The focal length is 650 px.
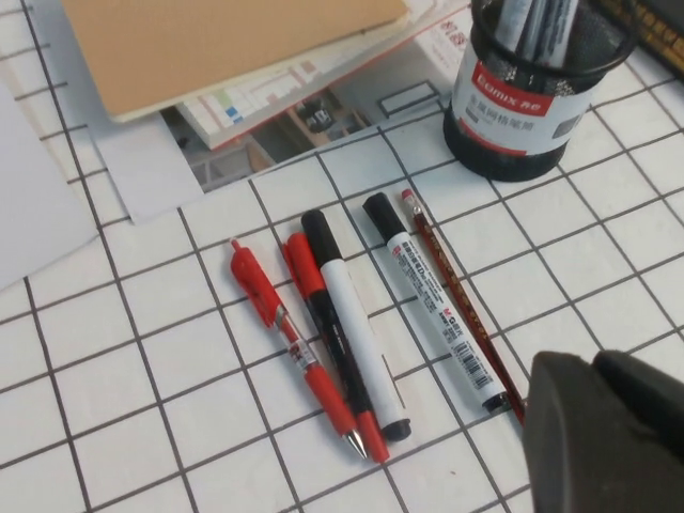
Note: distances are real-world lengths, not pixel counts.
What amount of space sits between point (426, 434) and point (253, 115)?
0.732 ft

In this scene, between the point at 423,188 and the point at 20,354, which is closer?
the point at 20,354

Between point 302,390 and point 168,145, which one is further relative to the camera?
point 168,145

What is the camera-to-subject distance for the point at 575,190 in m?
0.424

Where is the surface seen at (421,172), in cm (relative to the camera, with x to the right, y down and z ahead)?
(5.6, -6.0, 42.4)

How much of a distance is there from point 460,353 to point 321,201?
130 mm

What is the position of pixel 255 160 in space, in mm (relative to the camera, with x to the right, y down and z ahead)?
(-51, -67, 418)

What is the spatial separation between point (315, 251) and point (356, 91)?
13.3 cm

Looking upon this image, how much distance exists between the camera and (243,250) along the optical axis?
0.380 meters

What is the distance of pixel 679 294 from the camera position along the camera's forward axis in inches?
15.39

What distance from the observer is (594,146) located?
44.2 cm

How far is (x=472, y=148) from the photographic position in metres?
0.409

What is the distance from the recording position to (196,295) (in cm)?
37.6

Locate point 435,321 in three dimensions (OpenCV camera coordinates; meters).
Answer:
(0.056, 0.032, 0.365)

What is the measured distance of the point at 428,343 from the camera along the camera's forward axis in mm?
368

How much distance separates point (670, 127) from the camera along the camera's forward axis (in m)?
0.452

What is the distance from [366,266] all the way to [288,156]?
9.2cm

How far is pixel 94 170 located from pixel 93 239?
0.163 ft

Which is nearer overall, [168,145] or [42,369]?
[42,369]

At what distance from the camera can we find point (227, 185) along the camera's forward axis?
41.0cm

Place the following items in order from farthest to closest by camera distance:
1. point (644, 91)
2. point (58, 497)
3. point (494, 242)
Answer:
point (644, 91)
point (494, 242)
point (58, 497)

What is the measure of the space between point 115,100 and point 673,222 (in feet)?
1.174

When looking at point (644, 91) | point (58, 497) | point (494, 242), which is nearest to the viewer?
point (58, 497)
